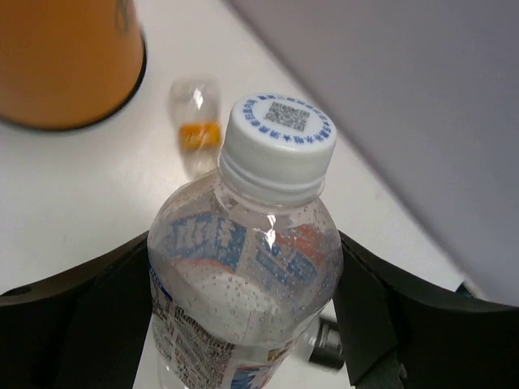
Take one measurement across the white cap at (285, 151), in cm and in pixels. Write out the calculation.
Actual size ≈ 2.9 cm
Endpoints: (225, 136), (329, 163)
Size in the image = √((329 - 225)² + (163 - 136)²) = 107 px
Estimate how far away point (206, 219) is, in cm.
8.8
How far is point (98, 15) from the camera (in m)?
0.28
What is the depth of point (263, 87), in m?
0.48
